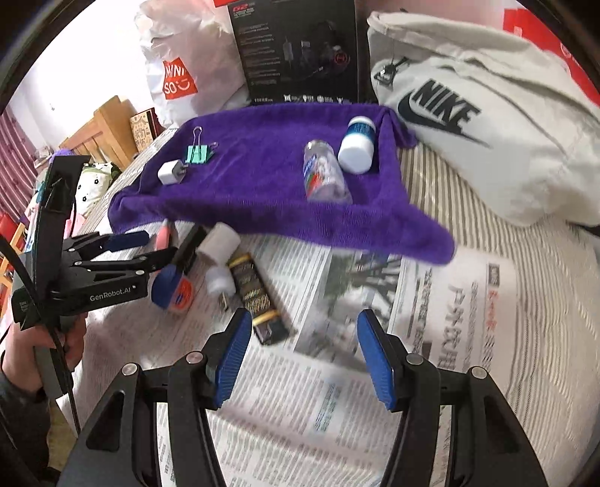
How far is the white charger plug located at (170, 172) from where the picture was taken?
24.8 centimetres.
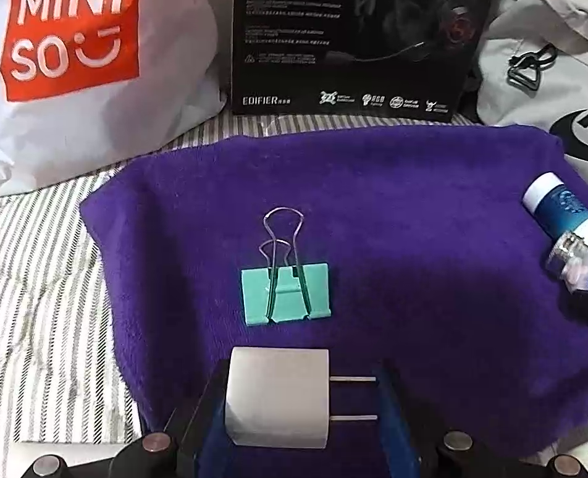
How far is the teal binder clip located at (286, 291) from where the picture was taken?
17.4 centimetres.
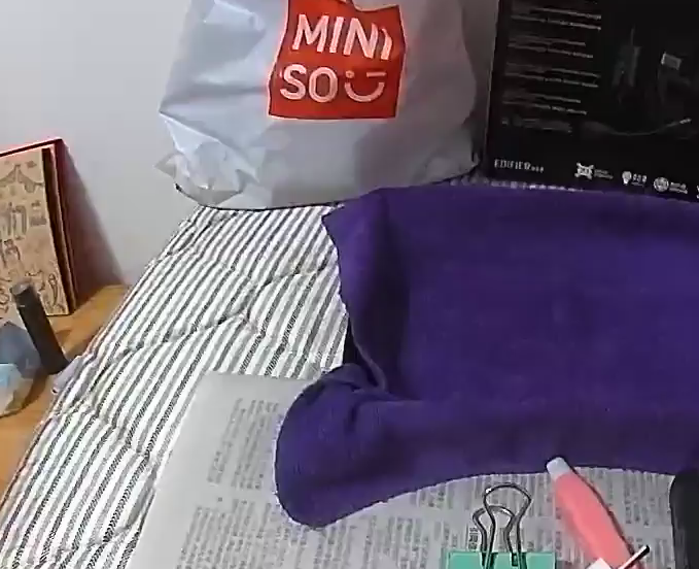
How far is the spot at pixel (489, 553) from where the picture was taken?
22.7 centimetres.
